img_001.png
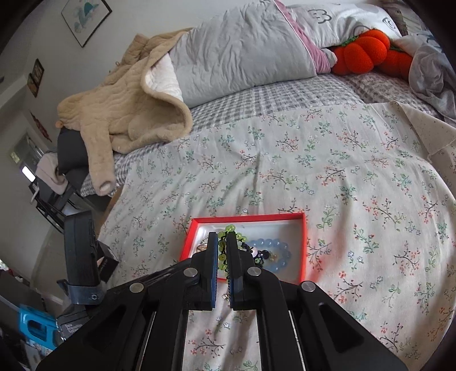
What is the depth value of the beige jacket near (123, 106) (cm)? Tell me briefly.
82.7 cm.

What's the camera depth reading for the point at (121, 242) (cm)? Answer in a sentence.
It's about 42.9 cm away.

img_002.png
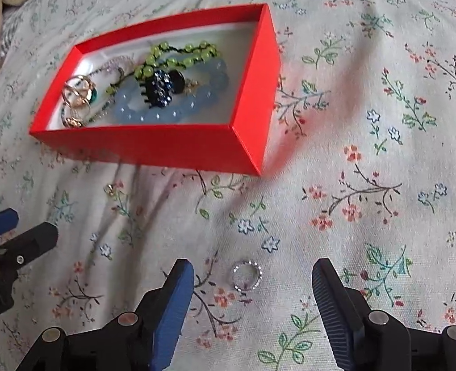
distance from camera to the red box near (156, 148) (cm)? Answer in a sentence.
The depth is 15.9 cm.

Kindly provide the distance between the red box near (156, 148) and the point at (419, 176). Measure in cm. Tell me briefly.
Around 16.2 cm.

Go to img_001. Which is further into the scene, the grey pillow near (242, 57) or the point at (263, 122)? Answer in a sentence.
It's the grey pillow near (242, 57).

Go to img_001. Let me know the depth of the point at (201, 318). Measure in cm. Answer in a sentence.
It's roughly 22.8 cm from the lens.

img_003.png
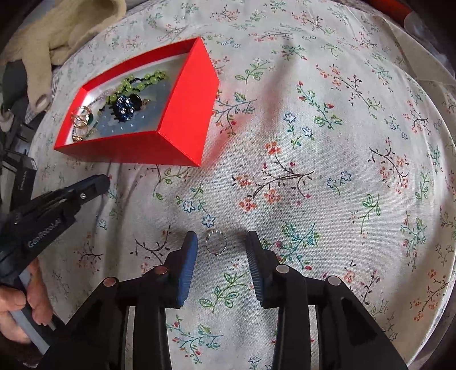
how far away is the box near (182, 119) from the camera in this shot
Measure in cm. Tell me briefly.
Estimated at 10.0 cm.

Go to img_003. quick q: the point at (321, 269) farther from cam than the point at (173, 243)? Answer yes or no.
no

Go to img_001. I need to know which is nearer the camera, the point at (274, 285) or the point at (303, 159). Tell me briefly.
the point at (274, 285)

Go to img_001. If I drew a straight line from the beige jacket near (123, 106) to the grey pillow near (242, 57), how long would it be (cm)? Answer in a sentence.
I'd say 73.5 cm.

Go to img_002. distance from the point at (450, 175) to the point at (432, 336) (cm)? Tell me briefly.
Roughly 12.0 cm in a straight line.

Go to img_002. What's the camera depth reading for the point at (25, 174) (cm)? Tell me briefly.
About 23.7 cm from the camera.

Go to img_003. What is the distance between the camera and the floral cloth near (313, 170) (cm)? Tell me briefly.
11.8 cm or so.

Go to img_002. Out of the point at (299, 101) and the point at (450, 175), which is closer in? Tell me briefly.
Closer: the point at (450, 175)

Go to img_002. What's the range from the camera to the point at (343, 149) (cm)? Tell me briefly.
Depth: 15.4 cm.

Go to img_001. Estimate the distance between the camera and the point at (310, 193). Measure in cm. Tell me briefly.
Around 27.7 cm.

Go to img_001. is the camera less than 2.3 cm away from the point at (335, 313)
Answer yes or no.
no

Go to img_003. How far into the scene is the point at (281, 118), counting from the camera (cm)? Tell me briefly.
Approximately 12.7 cm.

